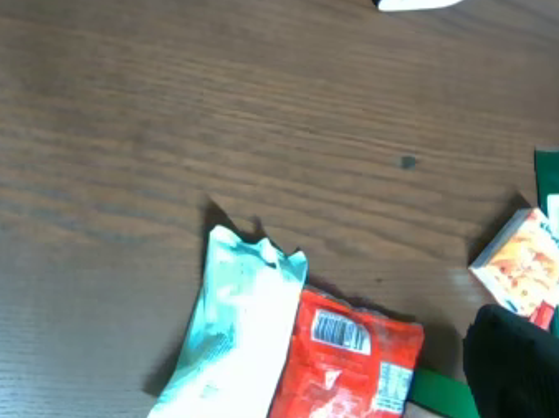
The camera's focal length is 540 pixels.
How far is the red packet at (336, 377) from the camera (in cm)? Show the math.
Physical size ≈ 8.7 cm
Edges: (287, 364), (405, 397)
Size in pixels = √((405 - 287)² + (397 - 364)²) = 123 px
Depth = focal length · physical size / size in pixels = 540 · 8.7 / 123 = 38.2 cm
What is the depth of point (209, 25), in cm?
39.4
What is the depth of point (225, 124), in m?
0.388
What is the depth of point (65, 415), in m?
0.330
